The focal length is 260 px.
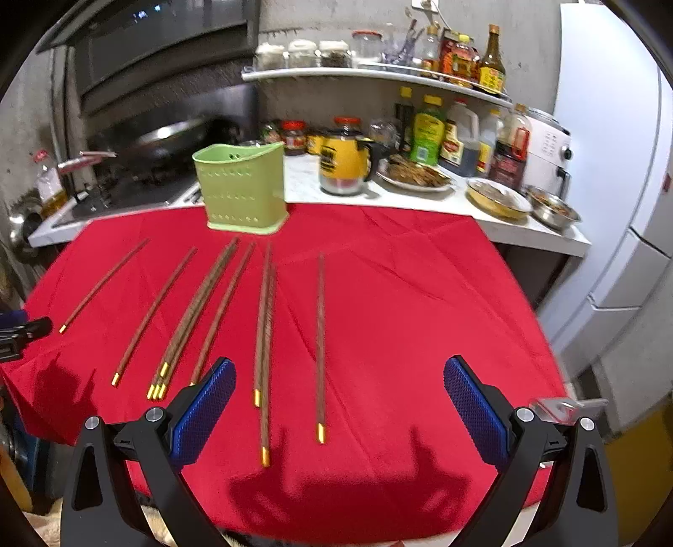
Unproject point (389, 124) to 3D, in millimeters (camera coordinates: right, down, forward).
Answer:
(152, -496, 668)

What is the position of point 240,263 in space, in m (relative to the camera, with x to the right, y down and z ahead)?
(-0.138, -0.034, 0.344)

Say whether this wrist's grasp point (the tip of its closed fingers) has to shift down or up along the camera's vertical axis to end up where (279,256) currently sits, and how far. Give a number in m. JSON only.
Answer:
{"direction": "up", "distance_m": 0.081}

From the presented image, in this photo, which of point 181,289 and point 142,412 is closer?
point 142,412

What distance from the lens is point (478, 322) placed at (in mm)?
284

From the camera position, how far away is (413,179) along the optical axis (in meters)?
0.553

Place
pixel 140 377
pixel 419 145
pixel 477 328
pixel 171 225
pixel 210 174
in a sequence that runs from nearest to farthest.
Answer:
pixel 140 377 < pixel 477 328 < pixel 210 174 < pixel 171 225 < pixel 419 145

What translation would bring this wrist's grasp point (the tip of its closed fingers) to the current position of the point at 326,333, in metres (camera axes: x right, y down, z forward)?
(-0.015, 0.011, 0.140)

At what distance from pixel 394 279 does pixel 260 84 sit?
776 millimetres

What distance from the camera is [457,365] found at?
0.321 feet

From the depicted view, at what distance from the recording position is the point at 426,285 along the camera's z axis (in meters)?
0.327

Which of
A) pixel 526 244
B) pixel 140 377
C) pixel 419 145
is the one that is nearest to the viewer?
pixel 140 377

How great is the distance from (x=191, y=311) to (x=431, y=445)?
289 mm

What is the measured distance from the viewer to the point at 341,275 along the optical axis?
0.334m

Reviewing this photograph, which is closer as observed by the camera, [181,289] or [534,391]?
[534,391]

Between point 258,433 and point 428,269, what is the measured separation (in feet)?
0.966

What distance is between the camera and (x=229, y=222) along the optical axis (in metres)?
0.399

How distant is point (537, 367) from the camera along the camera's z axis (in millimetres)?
233

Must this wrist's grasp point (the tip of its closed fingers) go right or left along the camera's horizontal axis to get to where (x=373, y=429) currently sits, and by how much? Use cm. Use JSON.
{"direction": "right", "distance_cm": 2.8}

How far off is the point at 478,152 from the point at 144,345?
36.59 inches

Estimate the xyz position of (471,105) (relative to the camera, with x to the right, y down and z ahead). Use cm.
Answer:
(42.1, -57.9, 59.3)

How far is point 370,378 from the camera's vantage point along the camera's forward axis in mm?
233

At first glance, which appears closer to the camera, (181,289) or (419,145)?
(181,289)

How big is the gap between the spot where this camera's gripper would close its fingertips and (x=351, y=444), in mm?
110

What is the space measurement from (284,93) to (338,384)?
844 mm

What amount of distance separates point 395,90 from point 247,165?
24.43 inches

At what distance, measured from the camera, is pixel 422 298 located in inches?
12.18
